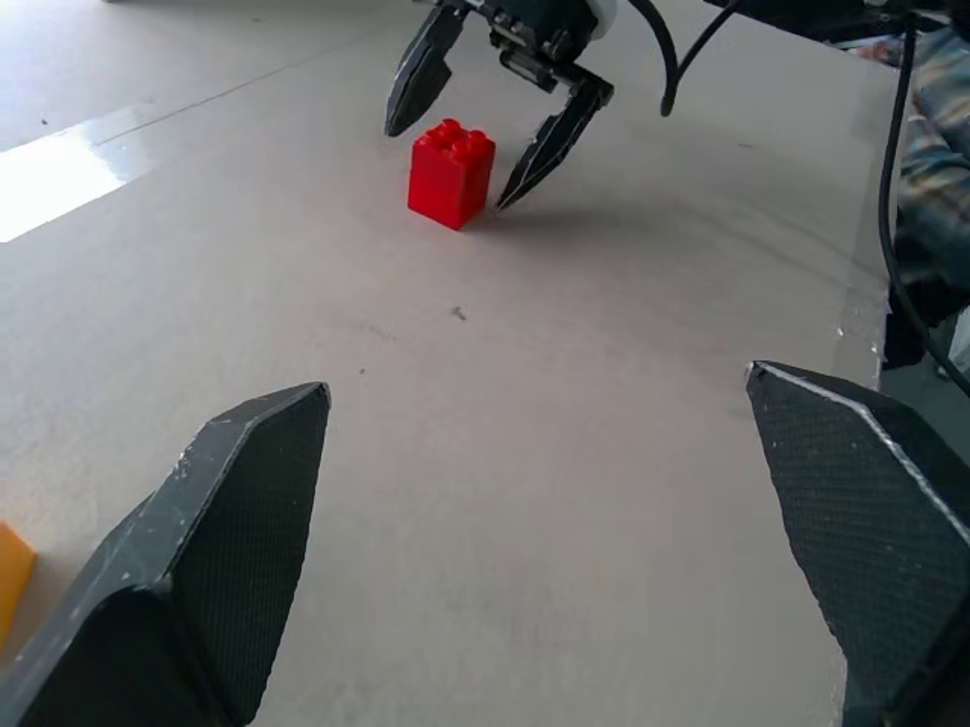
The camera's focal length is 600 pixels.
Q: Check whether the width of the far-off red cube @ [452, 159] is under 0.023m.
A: no
